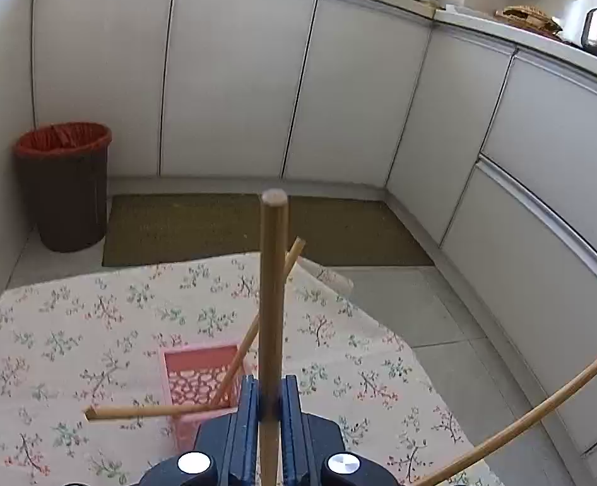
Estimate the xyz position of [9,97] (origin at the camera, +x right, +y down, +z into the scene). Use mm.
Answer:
(-710, -398, 735)

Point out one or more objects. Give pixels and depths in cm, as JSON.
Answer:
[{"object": "wooden chopstick", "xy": [272, 284], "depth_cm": 9.4}, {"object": "brown bin", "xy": [63, 182], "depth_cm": 81.3}, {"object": "pink perforated basket", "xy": [194, 378], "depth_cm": 33.9}, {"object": "floral tablecloth", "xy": [51, 347], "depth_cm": 39.4}]

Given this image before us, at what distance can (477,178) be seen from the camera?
0.995 m

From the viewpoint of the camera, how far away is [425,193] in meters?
1.228

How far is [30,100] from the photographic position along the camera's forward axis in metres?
0.884

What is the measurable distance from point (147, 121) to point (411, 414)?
1044 mm

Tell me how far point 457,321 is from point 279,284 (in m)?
1.056

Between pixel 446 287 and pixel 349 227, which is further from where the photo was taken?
pixel 349 227

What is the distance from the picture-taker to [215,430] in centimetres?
9.2

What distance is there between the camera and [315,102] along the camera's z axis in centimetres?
118.9

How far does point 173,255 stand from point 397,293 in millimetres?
626

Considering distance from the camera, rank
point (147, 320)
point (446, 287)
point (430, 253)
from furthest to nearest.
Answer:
point (430, 253), point (446, 287), point (147, 320)

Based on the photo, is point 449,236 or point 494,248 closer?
point 494,248

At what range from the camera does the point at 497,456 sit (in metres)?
0.669

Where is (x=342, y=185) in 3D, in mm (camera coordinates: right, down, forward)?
(161, -212, 1415)

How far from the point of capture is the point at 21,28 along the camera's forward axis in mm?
720

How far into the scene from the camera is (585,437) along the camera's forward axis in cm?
59.4

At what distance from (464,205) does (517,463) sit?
2.303 ft
